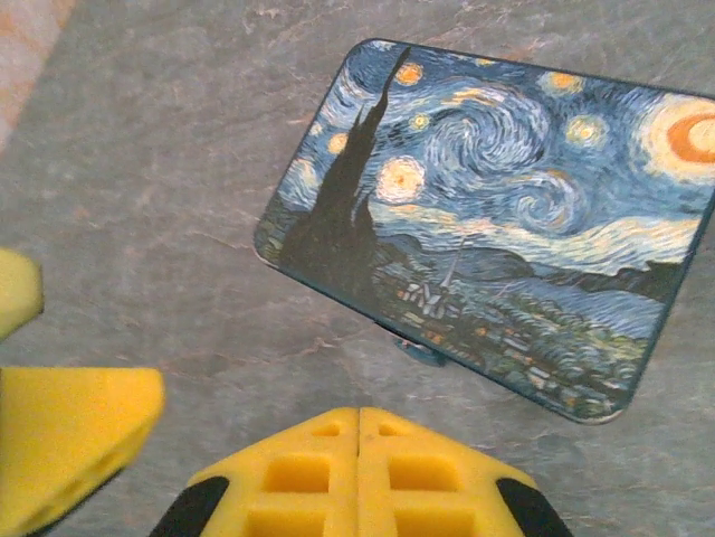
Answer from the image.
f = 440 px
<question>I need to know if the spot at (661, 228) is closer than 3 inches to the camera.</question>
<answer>nope</answer>
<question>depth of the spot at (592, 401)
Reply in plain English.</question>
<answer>Relative to the camera, the spot at (592, 401) sits at a depth of 5.8 inches.</answer>
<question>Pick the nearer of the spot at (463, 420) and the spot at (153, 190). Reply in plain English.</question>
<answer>Of the spot at (463, 420) and the spot at (153, 190), the camera is closer to the spot at (463, 420).</answer>
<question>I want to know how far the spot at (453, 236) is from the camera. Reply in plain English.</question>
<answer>Looking through the camera, the spot at (453, 236) is about 7.1 inches away.</answer>
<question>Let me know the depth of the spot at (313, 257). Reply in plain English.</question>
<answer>From the viewpoint of this photo, the spot at (313, 257) is 8.0 inches away.</answer>
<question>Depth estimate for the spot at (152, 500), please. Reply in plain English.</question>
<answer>The camera is separated from the spot at (152, 500) by 11.3 inches.</answer>
